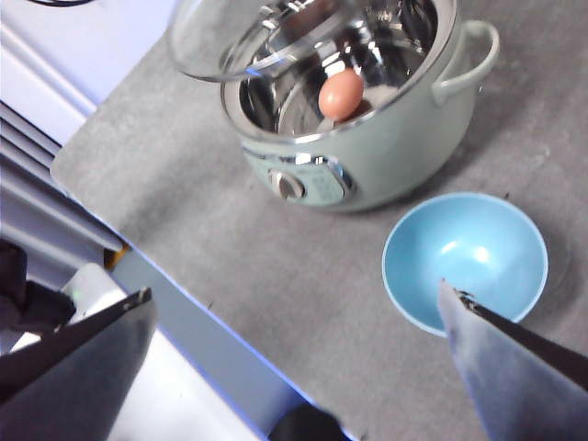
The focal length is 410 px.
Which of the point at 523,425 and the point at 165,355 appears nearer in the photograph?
the point at 523,425

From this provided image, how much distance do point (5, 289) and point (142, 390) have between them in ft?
0.617

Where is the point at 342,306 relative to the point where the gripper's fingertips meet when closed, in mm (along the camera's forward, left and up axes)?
(269, -40, -59)

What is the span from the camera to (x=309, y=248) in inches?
17.83

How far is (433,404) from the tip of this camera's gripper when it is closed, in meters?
0.252

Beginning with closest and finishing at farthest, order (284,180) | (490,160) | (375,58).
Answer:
(284,180)
(490,160)
(375,58)

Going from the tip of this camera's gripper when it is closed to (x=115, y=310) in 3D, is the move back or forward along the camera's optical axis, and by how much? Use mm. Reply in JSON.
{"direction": "back", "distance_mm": 25}

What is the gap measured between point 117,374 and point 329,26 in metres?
0.345

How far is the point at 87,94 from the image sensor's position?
4.428 feet

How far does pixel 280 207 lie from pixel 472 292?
23.8 centimetres

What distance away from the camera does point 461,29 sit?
34.0 cm

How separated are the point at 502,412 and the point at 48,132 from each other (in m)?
1.560

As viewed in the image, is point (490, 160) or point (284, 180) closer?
point (284, 180)

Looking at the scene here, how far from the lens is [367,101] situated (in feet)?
1.559

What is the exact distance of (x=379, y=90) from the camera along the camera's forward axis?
0.480 meters

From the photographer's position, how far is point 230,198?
0.543 metres

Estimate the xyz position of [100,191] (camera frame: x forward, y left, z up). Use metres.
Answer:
(0.674, 0.325, 0.045)

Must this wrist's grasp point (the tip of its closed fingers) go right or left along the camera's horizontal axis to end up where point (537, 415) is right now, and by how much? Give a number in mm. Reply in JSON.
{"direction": "right", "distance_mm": 51}

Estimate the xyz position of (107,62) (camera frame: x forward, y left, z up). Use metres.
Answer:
(1.326, 0.619, 0.502)

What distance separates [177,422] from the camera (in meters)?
0.426

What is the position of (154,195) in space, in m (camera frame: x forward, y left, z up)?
(0.612, 0.216, 0.036)

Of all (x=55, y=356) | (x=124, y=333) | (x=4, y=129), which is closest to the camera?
(x=55, y=356)

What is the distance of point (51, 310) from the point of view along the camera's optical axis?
53.3 cm

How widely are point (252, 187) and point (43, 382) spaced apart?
46.2 centimetres

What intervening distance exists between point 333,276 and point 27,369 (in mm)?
355

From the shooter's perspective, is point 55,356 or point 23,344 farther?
point 23,344

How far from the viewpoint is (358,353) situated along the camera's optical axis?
14.73 inches
